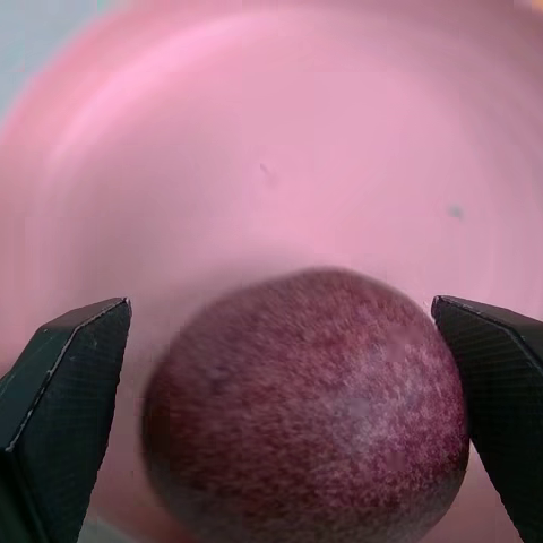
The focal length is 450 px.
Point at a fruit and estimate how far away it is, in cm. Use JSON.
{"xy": [310, 408], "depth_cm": 6.7}
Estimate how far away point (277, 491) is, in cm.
6.4
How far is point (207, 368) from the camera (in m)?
0.073
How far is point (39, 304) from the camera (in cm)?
12.5
